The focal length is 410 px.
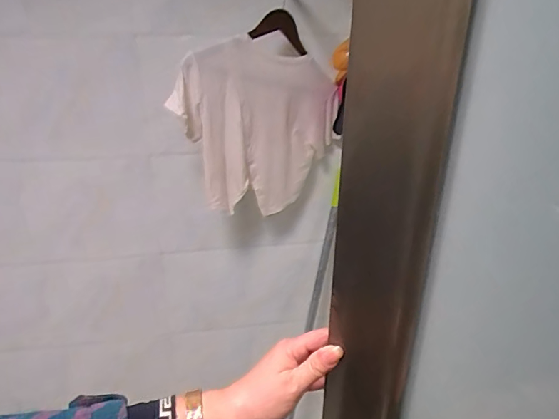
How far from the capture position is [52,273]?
1048mm

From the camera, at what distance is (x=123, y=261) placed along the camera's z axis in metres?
1.058

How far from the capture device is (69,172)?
39.29 inches

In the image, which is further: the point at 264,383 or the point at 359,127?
the point at 264,383

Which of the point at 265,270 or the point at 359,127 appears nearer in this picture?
the point at 359,127

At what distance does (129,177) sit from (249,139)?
0.357m

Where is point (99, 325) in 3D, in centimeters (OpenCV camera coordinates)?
(-48.7, 31.3, 111.5)

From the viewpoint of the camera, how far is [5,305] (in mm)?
1073

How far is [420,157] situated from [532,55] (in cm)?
14.3

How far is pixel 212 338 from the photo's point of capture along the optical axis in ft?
3.872

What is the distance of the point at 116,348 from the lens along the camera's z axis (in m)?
1.135

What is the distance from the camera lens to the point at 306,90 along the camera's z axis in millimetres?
871

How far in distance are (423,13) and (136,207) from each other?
2.949ft

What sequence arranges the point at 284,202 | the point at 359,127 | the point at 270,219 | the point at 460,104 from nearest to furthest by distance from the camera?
1. the point at 460,104
2. the point at 359,127
3. the point at 284,202
4. the point at 270,219

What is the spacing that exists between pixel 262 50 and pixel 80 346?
90.5 centimetres

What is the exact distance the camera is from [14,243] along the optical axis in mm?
1019

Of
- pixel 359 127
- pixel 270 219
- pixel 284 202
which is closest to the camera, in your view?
pixel 359 127

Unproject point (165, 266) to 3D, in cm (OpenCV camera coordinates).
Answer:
(-30.1, 15.2, 109.1)

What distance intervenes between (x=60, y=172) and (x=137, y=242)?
0.808ft

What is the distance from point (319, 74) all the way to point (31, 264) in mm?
837

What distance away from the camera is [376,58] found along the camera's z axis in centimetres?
27.0

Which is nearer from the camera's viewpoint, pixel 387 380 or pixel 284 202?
pixel 387 380

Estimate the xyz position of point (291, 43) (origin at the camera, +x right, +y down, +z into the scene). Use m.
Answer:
(0.024, -0.346, 0.857)
